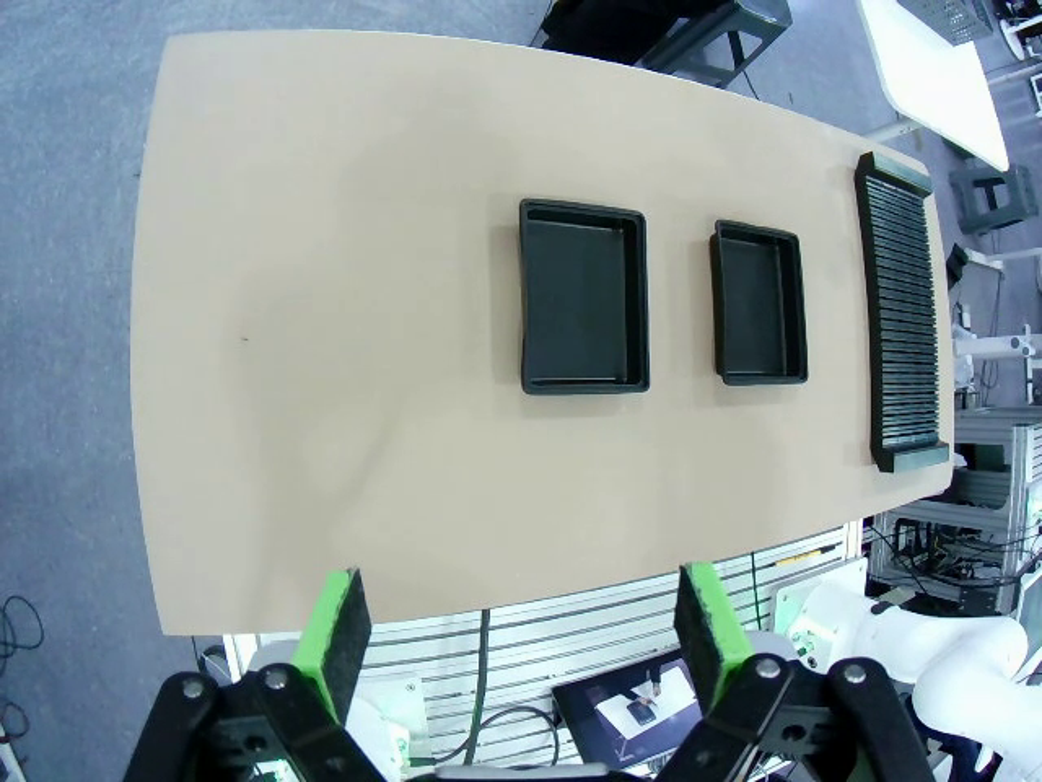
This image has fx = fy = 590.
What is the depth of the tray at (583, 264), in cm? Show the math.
Physical span ≈ 12.7 cm
Edge pixels: (525, 296), (646, 295)
Span in the image = sqrt((646 - 525)^2 + (296 - 295)^2) = 121 px
Distance = focal length * physical span / span in the image = 590 * 12.7 / 121 = 61.9 cm
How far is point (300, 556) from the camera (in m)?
0.502
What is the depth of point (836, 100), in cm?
200.1
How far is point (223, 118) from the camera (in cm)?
46.5
